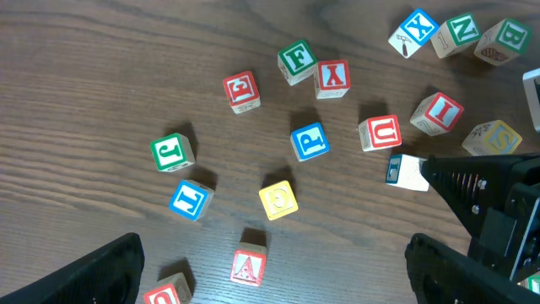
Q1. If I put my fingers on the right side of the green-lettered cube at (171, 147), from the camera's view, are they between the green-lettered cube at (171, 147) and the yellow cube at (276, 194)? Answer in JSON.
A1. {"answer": "yes"}

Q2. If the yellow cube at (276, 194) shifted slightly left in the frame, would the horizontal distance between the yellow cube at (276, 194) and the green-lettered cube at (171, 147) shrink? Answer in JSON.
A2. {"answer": "yes"}

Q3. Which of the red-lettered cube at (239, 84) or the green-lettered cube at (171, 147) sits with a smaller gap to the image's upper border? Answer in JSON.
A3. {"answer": "the red-lettered cube"}

